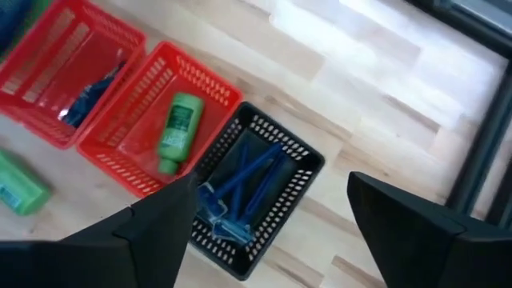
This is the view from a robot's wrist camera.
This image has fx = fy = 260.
The camera sees the red basket @ <78, 42> at a depth of 0.336 m.
For a straight-on approach to the red basket @ <78, 42>, shift the end effector 0.239 m to the left and 0.060 m up.
The green bottle @ <186, 111> sits 0.226 m from the gripper's fingertips.
